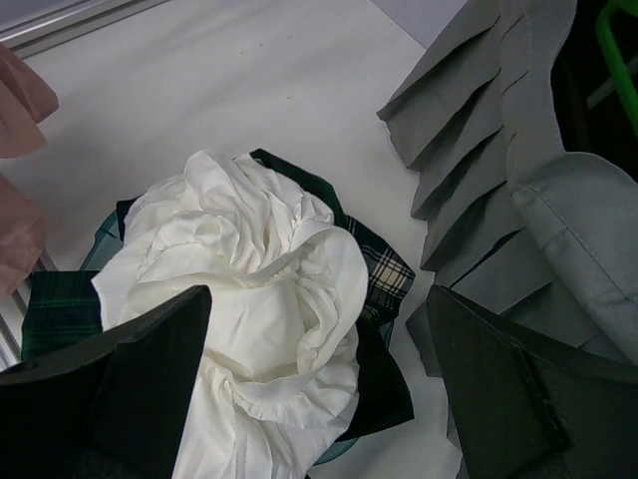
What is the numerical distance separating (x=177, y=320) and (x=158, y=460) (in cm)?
3.7

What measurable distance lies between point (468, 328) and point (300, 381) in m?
0.222

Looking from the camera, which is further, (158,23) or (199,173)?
(158,23)

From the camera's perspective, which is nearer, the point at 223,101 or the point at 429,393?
the point at 429,393

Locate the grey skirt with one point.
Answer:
(498,130)

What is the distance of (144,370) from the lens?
94mm

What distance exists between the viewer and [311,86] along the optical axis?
66.5cm

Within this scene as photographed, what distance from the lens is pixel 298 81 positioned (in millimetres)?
668

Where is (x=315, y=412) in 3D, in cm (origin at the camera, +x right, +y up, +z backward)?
(-0.6, -13.7, -31.5)

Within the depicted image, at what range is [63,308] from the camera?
0.387 metres

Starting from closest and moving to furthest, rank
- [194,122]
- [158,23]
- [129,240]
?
[129,240] → [194,122] → [158,23]

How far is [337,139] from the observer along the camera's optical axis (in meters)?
0.629

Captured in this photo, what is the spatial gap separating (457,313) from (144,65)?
0.724m

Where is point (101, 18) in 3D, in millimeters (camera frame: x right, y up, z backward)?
(-390, 395, -678)

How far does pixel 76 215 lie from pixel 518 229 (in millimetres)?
569

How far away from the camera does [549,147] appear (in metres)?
0.209

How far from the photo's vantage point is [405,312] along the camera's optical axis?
53.4 cm

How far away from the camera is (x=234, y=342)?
301 millimetres
